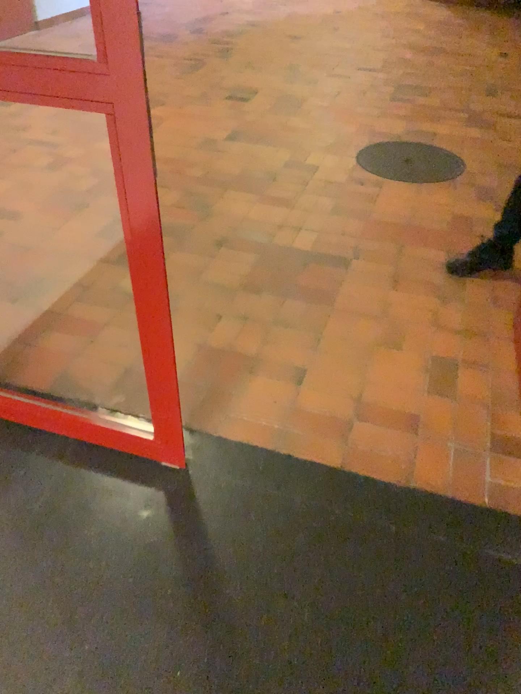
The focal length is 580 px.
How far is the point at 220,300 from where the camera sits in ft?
7.86

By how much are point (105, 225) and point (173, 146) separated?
55.2 inches

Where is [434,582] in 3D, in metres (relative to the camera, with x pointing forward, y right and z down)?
(1.44, 0.43, 0.60)

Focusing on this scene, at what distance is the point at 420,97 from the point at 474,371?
3.42m

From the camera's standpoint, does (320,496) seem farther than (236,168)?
No

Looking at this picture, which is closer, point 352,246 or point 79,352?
point 79,352

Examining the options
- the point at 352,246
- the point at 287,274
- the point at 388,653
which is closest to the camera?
the point at 388,653

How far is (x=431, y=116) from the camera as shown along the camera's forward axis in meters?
4.39

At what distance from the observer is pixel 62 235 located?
2.31 meters

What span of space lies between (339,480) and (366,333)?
717mm

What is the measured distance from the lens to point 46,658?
1.30m

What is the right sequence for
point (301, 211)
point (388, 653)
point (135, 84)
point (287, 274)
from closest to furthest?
point (135, 84) → point (388, 653) → point (287, 274) → point (301, 211)

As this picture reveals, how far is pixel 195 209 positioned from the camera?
3.08 m

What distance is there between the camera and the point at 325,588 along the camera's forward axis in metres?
1.43

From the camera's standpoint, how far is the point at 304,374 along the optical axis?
2045mm

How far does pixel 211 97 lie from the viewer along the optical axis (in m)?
4.76

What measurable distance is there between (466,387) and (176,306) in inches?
45.2

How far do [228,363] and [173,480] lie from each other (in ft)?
1.74

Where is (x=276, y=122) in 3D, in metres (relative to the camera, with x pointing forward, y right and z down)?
(4.24, 0.13, -1.59)

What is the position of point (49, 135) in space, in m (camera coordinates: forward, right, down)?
(2.11, -0.76, -0.74)

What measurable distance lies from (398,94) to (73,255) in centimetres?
345

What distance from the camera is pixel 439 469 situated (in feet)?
5.65

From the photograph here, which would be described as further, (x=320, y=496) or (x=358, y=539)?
(x=320, y=496)
